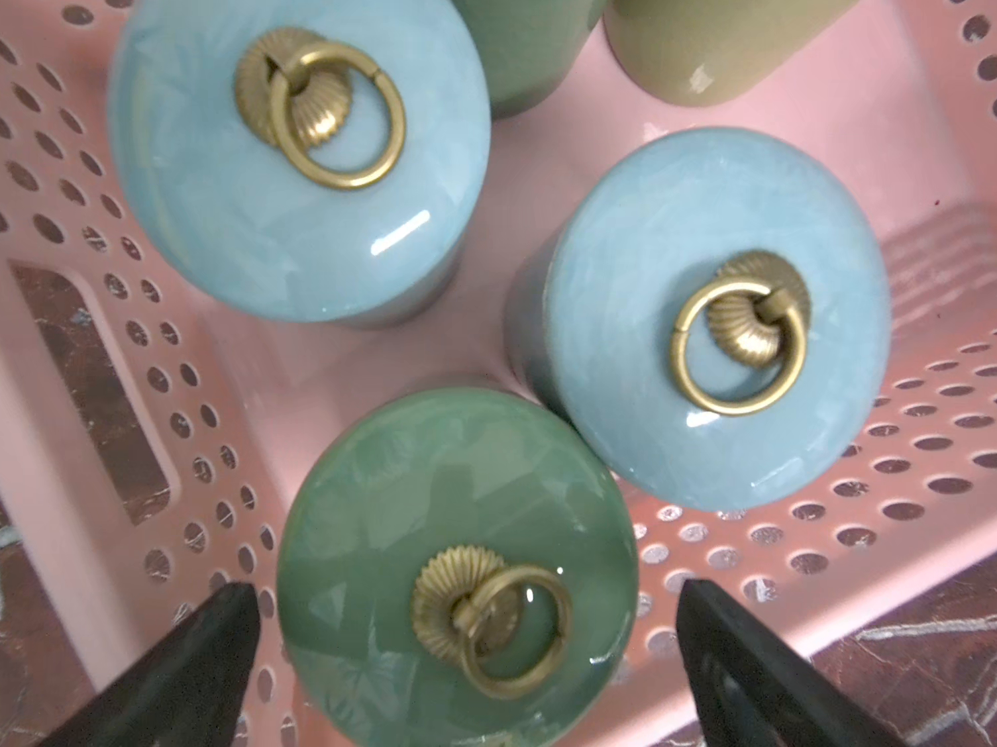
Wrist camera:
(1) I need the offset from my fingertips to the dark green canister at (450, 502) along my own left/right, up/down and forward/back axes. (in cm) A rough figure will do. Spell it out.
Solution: left zero centimetres, up two centimetres, forward zero centimetres
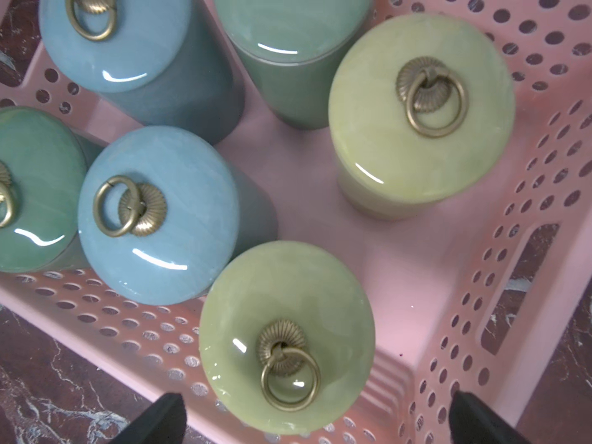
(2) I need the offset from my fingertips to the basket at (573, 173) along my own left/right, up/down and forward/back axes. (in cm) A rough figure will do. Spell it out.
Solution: right thirteen centimetres, up six centimetres, forward eight centimetres
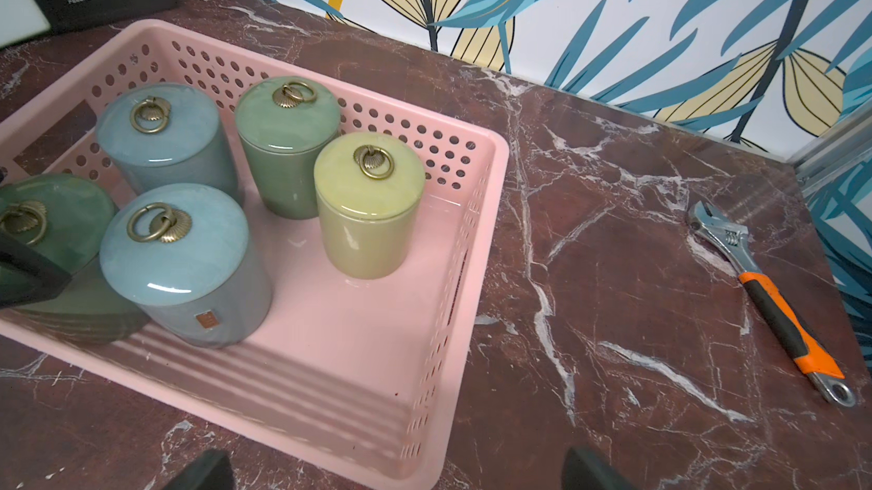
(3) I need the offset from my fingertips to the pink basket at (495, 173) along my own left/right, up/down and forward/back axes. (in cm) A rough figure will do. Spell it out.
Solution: right seven centimetres, up three centimetres, forward twenty-one centimetres
